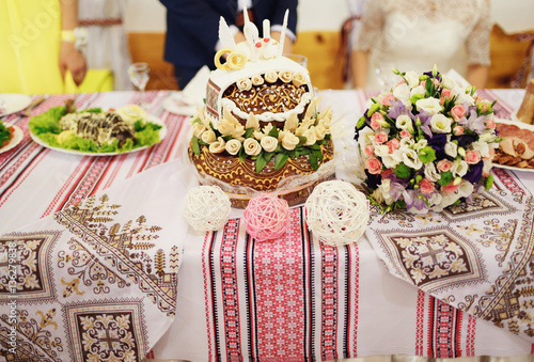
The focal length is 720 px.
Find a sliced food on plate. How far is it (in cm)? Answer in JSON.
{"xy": [96, 129], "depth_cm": 172.5}
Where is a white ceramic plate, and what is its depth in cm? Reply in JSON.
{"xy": [106, 153], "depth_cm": 170.9}
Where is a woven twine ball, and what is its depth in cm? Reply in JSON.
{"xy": [336, 213], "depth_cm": 134.5}
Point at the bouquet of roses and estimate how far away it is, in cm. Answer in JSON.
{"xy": [426, 143], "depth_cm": 140.1}
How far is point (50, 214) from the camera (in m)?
1.483
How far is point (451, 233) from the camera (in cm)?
140.4
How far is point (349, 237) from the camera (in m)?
1.367
